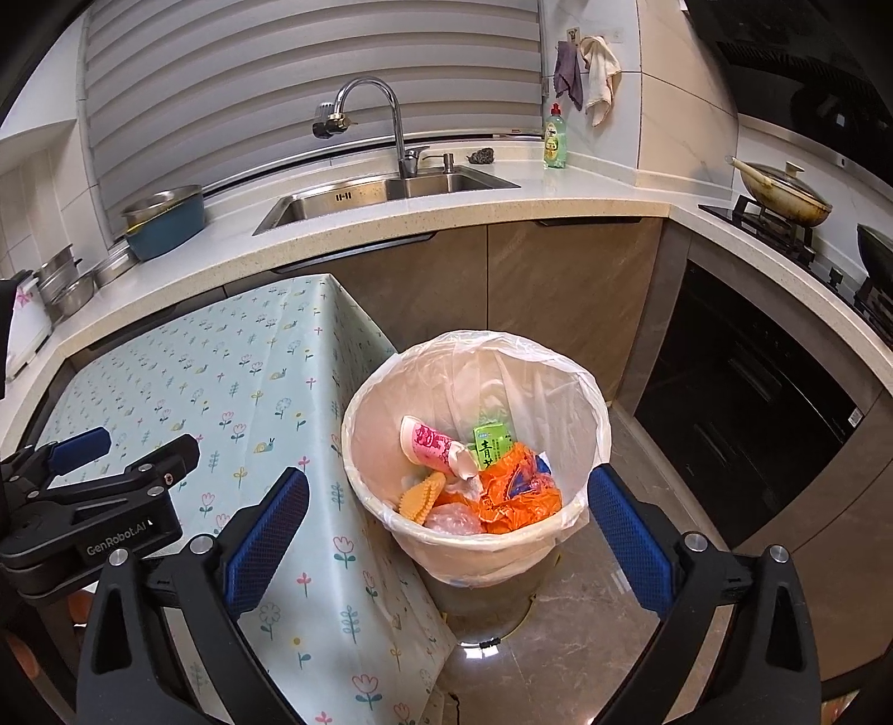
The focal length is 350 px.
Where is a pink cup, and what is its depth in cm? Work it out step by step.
Position in the image: (430, 443)
Edges: (399, 432), (478, 474)
Size in pixels = √((478 - 399)² + (474 - 432)²) = 89 px
Actual size ≈ 10.6 cm
Depth = focal length · actual size / size in pixels = 350 · 10.6 / 89 = 41.7 cm
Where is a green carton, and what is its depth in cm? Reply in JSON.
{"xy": [491, 443], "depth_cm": 43.7}
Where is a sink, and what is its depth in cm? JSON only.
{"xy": [384, 192], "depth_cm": 91.9}
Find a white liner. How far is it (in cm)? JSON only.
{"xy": [580, 385], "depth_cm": 33.4}
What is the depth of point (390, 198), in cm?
93.3
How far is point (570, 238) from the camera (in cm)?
67.1
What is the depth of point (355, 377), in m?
0.468
